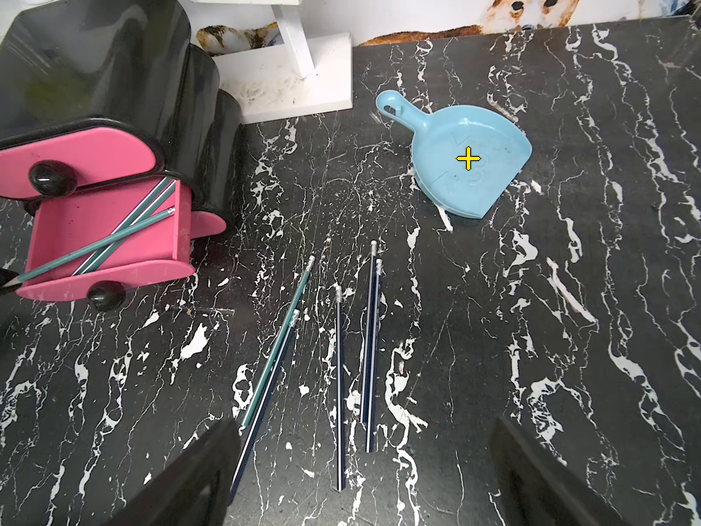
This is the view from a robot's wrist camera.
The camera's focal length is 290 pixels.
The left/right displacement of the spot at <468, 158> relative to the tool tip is 5.1 inches right.
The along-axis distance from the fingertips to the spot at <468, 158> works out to 13.4 inches.
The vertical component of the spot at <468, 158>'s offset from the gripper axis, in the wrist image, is 1.4 inches up.
